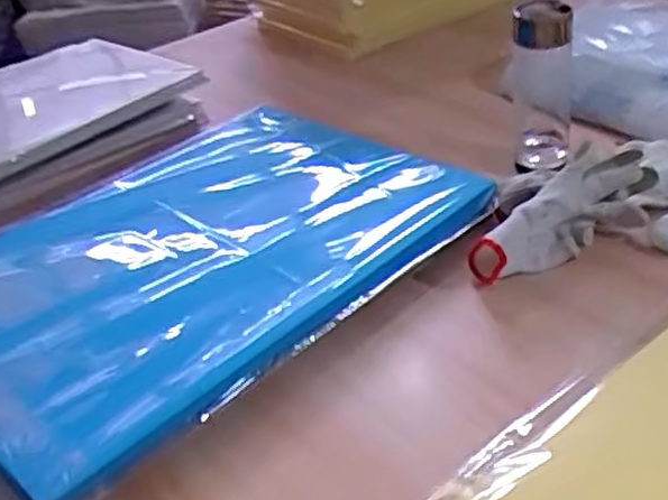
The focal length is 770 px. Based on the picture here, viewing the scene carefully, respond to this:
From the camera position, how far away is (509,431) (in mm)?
583

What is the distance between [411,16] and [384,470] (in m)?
0.935

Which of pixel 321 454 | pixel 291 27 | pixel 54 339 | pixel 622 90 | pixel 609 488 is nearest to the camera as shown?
pixel 609 488

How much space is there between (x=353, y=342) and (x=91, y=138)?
0.535 m

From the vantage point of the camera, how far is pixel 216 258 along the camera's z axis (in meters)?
0.801

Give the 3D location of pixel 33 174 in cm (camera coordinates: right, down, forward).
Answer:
(-38.2, -9.4, 104.8)

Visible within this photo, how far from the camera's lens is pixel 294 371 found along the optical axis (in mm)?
679

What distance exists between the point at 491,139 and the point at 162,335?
22.48 inches

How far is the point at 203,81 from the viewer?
46.08 inches

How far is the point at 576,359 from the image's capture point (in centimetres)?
64.1

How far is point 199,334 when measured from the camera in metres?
0.702

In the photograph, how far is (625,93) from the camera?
3.114 ft

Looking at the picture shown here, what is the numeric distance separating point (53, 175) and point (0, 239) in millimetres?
192

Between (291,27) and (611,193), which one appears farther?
(291,27)

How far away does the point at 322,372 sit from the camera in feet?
2.233

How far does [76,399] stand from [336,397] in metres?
0.211

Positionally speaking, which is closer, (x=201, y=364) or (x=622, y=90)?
(x=201, y=364)

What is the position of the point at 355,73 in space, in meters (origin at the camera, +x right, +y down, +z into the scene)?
(0.039, -0.290, 1.296)

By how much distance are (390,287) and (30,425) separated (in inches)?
13.19

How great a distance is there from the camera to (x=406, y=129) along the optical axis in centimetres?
128.9

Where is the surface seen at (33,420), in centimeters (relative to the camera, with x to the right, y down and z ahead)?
(-23.9, 13.9, 63.8)

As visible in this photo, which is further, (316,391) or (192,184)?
(192,184)

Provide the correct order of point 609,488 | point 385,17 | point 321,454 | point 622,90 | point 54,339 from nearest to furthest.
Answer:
point 609,488 < point 321,454 < point 54,339 < point 622,90 < point 385,17
